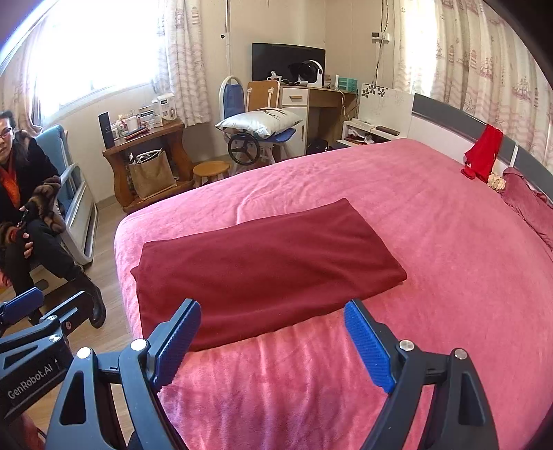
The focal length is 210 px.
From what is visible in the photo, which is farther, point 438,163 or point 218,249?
point 438,163

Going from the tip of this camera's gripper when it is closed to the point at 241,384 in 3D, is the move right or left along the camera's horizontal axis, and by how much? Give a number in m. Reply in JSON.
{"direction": "left", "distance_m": 0.042}

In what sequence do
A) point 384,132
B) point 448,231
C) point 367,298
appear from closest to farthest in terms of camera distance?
point 367,298
point 448,231
point 384,132

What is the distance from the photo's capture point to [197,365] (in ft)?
0.791

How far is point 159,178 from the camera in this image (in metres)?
1.202

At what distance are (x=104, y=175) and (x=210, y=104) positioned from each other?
3.662ft

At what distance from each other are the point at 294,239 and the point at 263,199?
0.182 metres

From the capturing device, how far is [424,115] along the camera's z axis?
1.174 m

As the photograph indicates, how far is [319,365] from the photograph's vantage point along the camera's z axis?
24.2 cm

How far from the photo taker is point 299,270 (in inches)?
13.92

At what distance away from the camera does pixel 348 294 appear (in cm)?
32.3

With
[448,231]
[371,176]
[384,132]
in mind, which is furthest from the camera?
[384,132]

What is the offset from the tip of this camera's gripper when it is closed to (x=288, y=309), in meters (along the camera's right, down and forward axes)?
(0.022, 0.066, 0.178)

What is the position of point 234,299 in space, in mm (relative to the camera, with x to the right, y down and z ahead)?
(-59, 89, 316)

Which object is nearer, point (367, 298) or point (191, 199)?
point (367, 298)

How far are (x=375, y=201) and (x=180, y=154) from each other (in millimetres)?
1259

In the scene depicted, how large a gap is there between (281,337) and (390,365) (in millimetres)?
228

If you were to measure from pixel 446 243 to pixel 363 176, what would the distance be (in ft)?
1.185

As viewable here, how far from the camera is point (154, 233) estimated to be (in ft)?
1.445

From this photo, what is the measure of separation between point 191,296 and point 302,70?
6.828 ft

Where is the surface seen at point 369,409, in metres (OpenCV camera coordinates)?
(0.123, 0.215, 0.187)

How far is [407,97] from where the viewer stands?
1220 millimetres

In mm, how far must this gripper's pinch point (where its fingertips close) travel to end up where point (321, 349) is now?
184

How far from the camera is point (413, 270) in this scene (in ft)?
1.154

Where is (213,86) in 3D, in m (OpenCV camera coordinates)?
(-0.513, -1.326, 1.413)

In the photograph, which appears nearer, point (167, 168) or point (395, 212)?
point (395, 212)

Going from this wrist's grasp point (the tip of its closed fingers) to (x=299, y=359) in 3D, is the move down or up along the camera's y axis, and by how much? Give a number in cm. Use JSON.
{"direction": "down", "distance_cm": 12.1}
